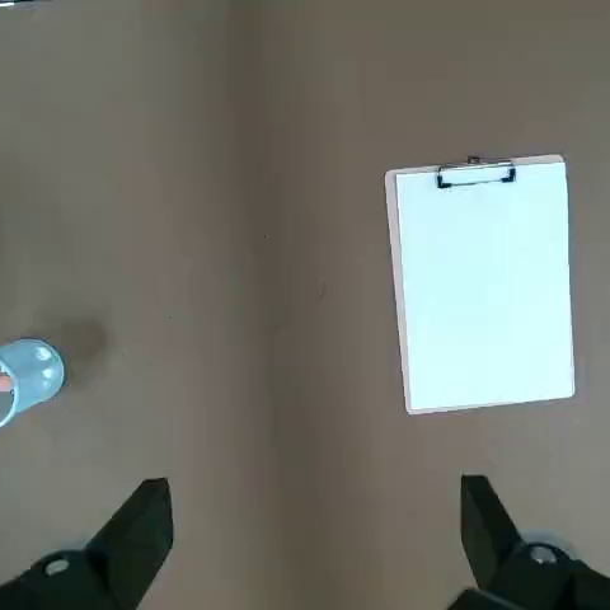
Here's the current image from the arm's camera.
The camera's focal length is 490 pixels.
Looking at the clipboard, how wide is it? 219 mm
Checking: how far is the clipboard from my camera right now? 603 mm
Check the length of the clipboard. 311 mm
